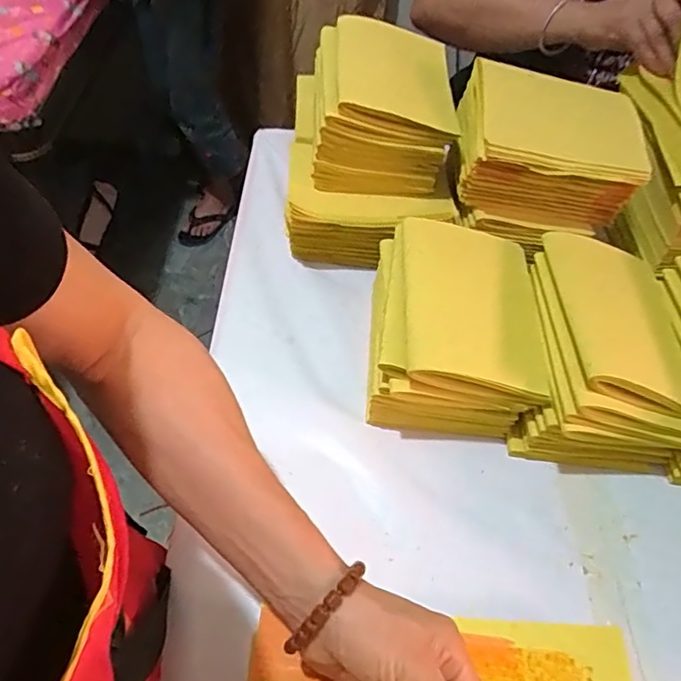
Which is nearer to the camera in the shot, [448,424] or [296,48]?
[448,424]

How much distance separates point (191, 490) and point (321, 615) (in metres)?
0.097

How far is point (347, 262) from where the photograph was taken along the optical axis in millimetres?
602

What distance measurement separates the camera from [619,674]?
1.158 feet

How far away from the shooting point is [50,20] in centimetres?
115.6

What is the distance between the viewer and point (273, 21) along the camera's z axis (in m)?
1.687

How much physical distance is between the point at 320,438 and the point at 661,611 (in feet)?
0.910

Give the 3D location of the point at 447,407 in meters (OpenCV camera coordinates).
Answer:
(0.084, 0.053, 0.447)

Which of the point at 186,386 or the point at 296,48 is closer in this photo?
the point at 186,386

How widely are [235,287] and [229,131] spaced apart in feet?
4.187

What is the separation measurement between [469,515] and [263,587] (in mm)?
193

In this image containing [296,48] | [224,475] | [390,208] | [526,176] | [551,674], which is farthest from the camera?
[296,48]

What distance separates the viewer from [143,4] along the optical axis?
1.448 metres

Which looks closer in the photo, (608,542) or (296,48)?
(608,542)

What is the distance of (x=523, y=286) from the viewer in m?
0.512

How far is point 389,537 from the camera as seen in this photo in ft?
1.393

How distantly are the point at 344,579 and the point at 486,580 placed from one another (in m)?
0.161

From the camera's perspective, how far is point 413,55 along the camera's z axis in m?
0.599

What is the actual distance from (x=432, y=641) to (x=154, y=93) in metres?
1.769

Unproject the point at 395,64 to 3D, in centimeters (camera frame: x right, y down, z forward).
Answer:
(6.0, -30.0, 61.7)

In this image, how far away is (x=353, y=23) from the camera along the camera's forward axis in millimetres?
601

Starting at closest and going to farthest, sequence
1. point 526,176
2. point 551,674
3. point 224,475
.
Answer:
1. point 224,475
2. point 551,674
3. point 526,176

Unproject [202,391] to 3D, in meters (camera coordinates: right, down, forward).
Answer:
(-0.081, 0.030, 0.334)
